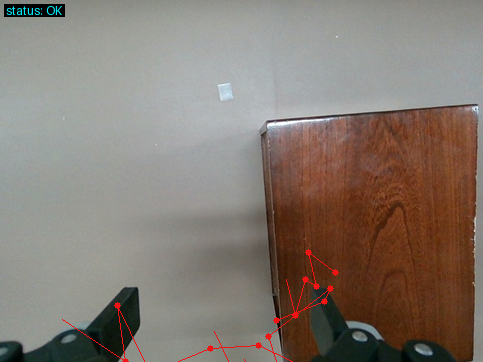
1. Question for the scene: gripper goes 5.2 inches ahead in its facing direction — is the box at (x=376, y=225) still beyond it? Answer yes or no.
Yes.
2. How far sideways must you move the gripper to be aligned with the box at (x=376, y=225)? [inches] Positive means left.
-7.1
